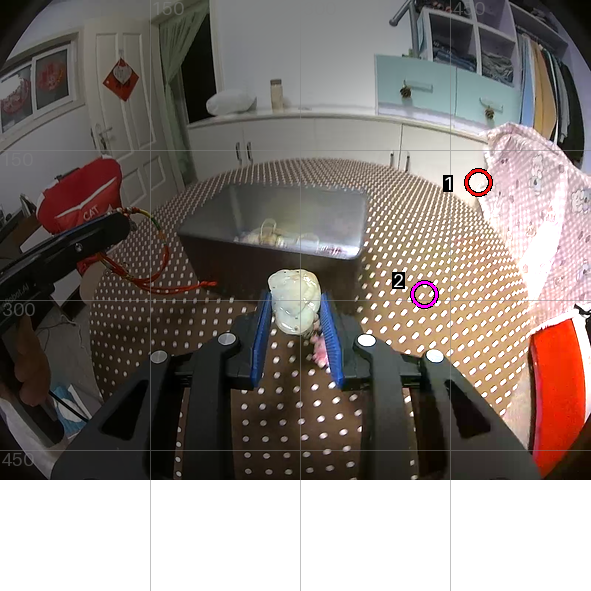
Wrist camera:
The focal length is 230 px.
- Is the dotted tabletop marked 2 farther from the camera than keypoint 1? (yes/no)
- no
